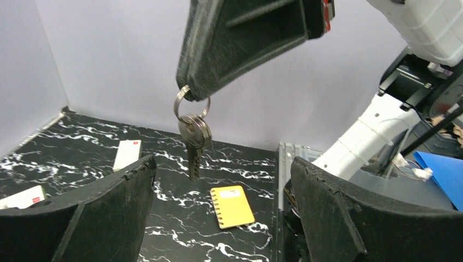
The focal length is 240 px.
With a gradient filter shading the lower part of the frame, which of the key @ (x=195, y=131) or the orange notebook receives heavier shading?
The orange notebook
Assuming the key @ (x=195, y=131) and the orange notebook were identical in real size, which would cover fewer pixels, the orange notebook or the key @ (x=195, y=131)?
The orange notebook
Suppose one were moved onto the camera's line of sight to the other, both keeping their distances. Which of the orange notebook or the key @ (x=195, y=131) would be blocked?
The orange notebook
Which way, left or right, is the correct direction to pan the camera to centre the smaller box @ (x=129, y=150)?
Left
